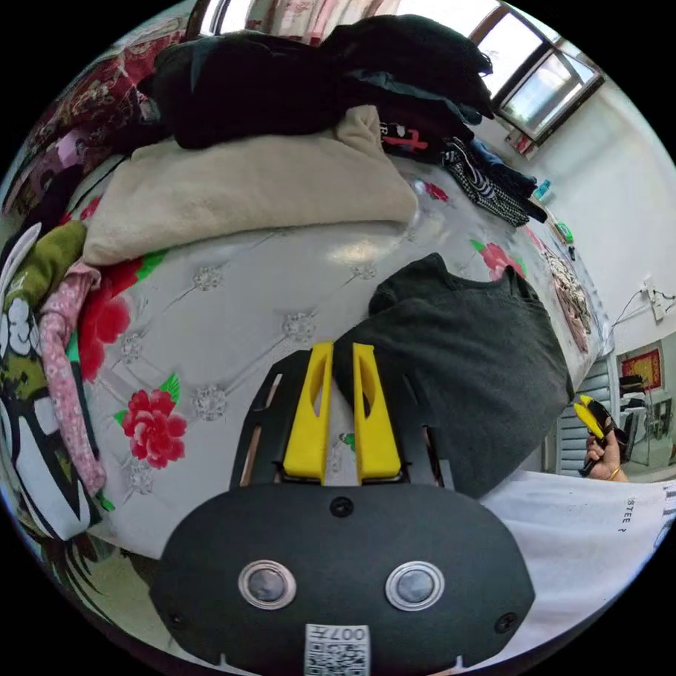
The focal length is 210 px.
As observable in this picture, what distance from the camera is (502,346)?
30.3 centimetres

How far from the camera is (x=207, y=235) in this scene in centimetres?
22.9

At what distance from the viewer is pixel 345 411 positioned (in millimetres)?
217

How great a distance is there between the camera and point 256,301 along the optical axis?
23.2cm

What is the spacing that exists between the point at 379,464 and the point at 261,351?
18.6cm

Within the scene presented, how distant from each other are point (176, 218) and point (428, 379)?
0.397 metres

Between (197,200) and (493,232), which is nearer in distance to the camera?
(197,200)

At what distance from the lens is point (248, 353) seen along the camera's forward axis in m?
0.213

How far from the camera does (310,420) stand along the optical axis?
0.076 meters

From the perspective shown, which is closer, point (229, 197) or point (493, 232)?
point (229, 197)

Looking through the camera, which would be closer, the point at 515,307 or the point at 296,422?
the point at 296,422

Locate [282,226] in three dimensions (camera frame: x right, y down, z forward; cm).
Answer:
(-8.1, -16.1, 27.4)

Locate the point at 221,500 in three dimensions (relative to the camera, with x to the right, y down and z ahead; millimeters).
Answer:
(-34, 46, 43)

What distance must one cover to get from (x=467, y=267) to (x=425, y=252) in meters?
0.105

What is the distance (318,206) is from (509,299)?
1.374 feet

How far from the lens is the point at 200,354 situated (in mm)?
199

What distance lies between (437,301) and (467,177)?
56.7 cm

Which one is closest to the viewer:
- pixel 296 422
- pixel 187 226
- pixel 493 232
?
pixel 296 422

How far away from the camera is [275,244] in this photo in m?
0.262

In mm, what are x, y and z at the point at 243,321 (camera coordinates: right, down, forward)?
(-107, -19, 222)

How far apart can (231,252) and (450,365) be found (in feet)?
1.093

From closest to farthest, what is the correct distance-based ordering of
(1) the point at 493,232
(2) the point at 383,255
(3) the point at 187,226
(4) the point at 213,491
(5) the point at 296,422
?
(5) the point at 296,422 → (4) the point at 213,491 → (3) the point at 187,226 → (2) the point at 383,255 → (1) the point at 493,232

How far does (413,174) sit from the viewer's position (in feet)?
1.442
